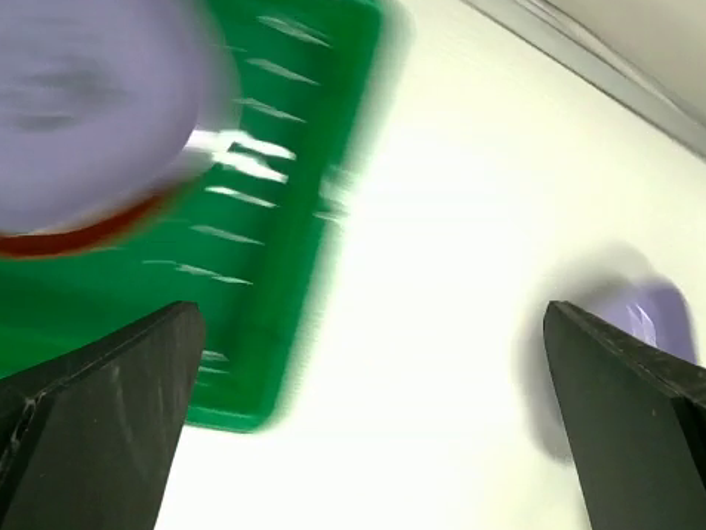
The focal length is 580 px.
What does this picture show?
A blurry close view of a white surface with a green slotted container holding round purple and red items, another purple object to the right, and two dark gripper fingers in front.
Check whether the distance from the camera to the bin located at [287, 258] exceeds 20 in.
No
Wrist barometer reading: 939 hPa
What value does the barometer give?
939 hPa
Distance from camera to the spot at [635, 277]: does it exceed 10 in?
Yes
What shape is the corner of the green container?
The corner is rounded.
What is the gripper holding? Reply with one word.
Nothing
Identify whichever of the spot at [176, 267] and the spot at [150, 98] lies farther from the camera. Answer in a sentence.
My answer is the spot at [176, 267].
